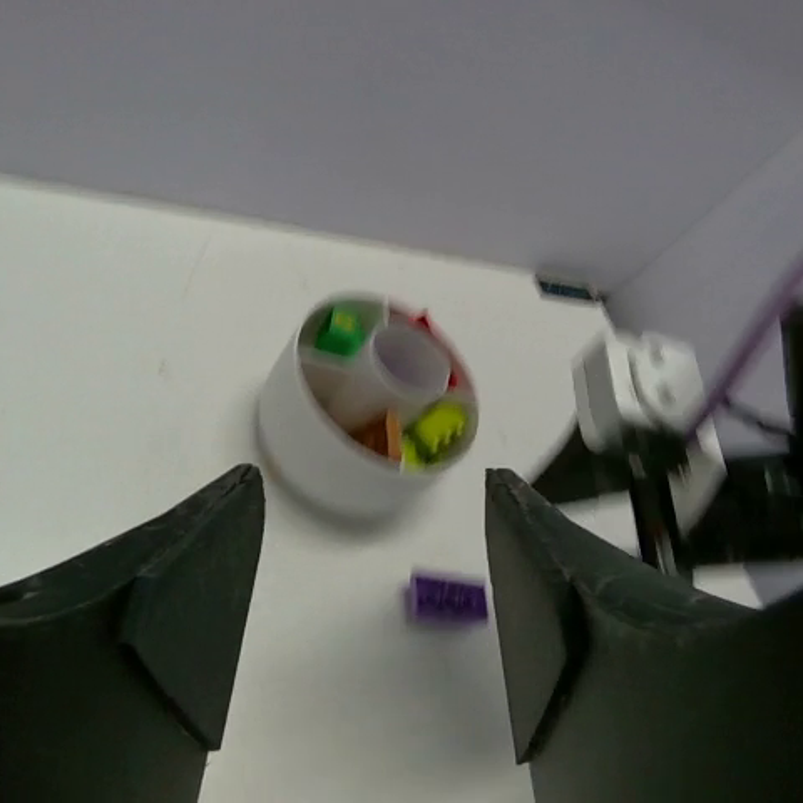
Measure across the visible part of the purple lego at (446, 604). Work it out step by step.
Physical size ≈ 3.1 cm
Opposite edges: (446, 621), (448, 577)
Size in pixels = sqrt((448 - 446)^2 + (621 - 577)^2) = 44 px
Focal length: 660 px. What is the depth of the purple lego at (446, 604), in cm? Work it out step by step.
Distance from the camera = focal length * physical size / size in pixels = 660 * 3.1 / 44 = 46.5 cm
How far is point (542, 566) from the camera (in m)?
0.088
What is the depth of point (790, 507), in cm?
28.4
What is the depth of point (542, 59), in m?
0.555
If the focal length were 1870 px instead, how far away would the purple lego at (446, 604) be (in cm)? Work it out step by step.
Distance from the camera = focal length * physical size / size in pixels = 1870 * 3.1 / 44 = 131.8 cm
